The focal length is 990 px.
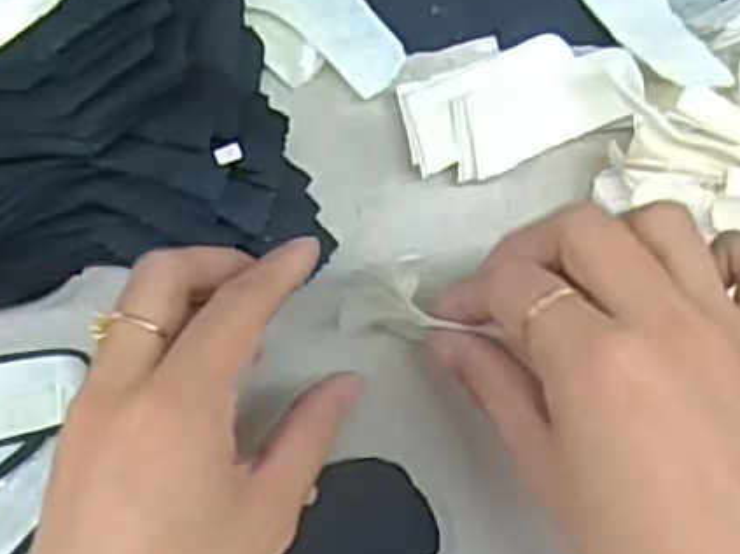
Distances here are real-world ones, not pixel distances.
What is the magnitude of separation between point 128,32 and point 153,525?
0.481 ft

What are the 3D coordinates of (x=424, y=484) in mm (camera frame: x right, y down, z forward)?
(18, 71, 336)

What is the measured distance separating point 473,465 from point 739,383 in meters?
0.099

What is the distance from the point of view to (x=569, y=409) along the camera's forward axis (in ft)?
0.866

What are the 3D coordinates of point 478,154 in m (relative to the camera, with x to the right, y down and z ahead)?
(0.036, -0.042, 0.350)

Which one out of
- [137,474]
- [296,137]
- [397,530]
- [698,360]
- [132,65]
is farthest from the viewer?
[296,137]

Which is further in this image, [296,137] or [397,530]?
[296,137]

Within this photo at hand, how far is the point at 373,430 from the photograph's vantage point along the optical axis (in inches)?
13.32

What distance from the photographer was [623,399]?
25.9cm

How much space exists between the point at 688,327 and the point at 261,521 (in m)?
0.122

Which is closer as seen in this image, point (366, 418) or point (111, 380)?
point (111, 380)

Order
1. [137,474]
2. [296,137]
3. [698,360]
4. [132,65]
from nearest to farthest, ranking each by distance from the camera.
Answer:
[137,474] → [698,360] → [132,65] → [296,137]

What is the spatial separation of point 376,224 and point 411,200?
0.015m

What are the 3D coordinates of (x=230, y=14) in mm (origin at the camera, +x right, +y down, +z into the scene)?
(-48, -89, 339)

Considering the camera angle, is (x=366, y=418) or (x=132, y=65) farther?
(x=366, y=418)

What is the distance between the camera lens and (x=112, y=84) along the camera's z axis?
0.290 meters

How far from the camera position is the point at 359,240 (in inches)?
13.86

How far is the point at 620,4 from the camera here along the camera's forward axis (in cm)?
37.8

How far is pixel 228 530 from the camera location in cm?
24.5

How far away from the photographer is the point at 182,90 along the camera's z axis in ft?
0.975

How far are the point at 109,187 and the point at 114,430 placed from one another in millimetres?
96

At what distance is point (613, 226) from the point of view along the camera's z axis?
0.951ft

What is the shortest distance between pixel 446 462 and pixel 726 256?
0.357 ft
